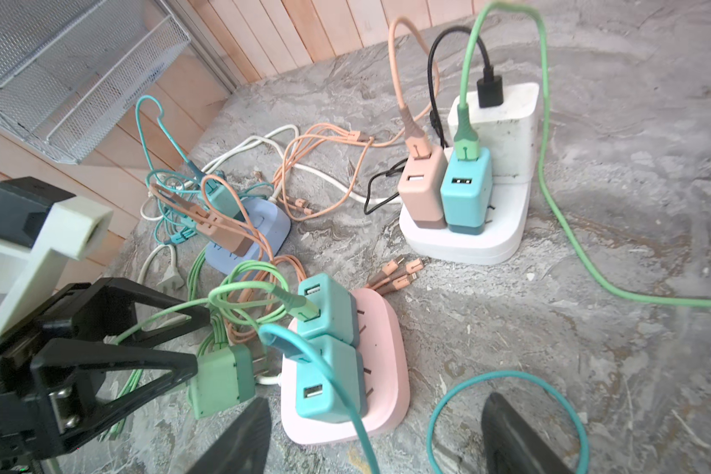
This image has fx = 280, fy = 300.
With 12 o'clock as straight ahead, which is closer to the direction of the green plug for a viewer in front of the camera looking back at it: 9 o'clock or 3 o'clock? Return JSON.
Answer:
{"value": "3 o'clock"}
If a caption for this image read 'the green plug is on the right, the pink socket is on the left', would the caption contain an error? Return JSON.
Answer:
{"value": "yes"}
